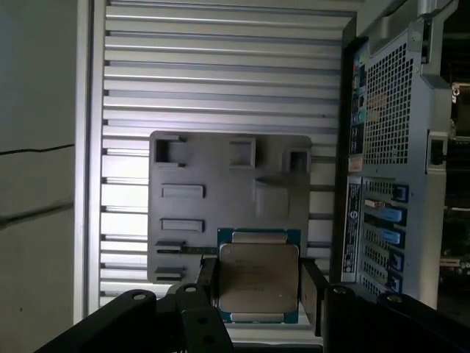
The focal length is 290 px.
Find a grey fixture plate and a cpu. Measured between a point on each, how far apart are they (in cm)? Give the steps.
Grey fixture plate: pixel (220, 177), depth ≈ 39.1 cm
Cpu: pixel (258, 270), depth ≈ 15.5 cm
Difference in the image plane ≈ 6.1 cm
Depth difference = 39.1 − 15.5 = 23.6 cm
Total distance = √(difference in the image plane² + depth difference²) = √(6.1² + 23.6²) = 24.4 cm
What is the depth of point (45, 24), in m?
1.22
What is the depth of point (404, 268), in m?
0.25
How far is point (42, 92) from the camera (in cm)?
123.5
